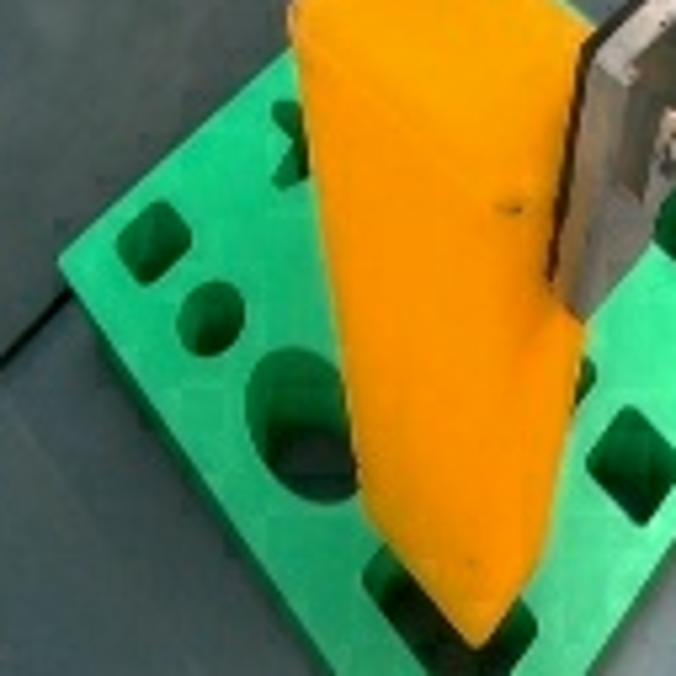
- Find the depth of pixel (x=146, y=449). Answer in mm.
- Maybe 367 mm.
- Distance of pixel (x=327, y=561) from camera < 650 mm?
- Yes
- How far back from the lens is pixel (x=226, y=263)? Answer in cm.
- 33.8 cm from the camera.
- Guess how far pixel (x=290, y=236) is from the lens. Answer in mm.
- Looks like 340 mm.
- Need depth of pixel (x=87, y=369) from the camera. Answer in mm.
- The depth is 386 mm.
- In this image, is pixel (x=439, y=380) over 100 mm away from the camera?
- Yes
